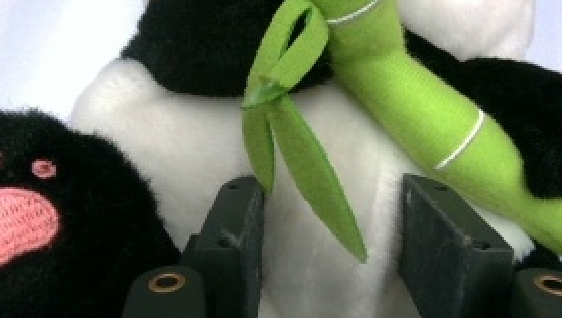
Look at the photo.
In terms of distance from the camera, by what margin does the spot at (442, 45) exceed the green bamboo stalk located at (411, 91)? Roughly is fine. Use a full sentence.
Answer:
Behind the green bamboo stalk located at (411, 91), at a greater camera distance, sits the spot at (442, 45), by 4 centimeters.
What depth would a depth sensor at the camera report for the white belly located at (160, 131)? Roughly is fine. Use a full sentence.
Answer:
The camera depth at the white belly located at (160, 131) is 10 centimeters.
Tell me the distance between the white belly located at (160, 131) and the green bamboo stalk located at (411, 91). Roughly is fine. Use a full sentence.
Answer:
The direct distance between the white belly located at (160, 131) and the green bamboo stalk located at (411, 91) works out to 6 centimeters.
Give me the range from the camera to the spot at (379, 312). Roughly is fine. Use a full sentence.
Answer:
Seen from the camera, the spot at (379, 312) lies at a depth of 9 centimeters.
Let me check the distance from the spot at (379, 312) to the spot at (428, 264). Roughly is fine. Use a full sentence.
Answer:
The actual distance between the spot at (379, 312) and the spot at (428, 264) is close to 2 centimeters.
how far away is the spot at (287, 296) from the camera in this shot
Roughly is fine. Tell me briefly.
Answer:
The spot at (287, 296) sits 10 centimeters from the camera.
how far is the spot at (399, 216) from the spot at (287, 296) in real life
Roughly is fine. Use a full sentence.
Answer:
The Euclidean distance from the spot at (287, 296) to the spot at (399, 216) measures 3 centimeters.
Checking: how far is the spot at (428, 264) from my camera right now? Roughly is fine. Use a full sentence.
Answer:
From the look of it, the spot at (428, 264) is 8 centimeters from the camera.
